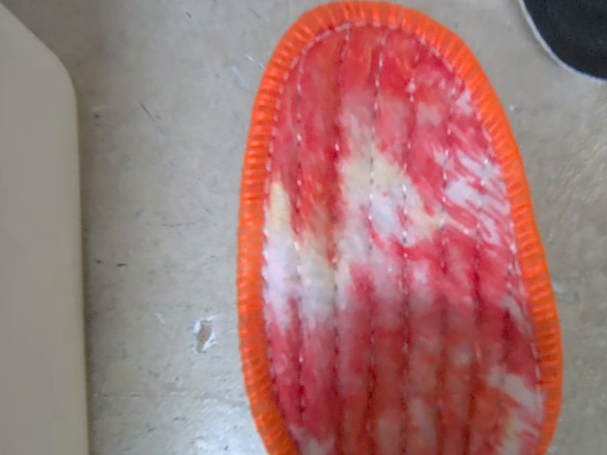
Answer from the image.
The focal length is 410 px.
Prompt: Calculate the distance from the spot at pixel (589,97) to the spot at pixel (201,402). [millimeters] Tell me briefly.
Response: roughly 146 millimetres

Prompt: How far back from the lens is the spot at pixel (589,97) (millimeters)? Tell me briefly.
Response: Around 113 millimetres.

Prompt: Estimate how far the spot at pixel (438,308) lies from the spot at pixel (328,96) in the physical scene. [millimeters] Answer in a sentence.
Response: That's roughly 49 millimetres.

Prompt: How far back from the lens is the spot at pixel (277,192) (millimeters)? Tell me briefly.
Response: Close to 94 millimetres.

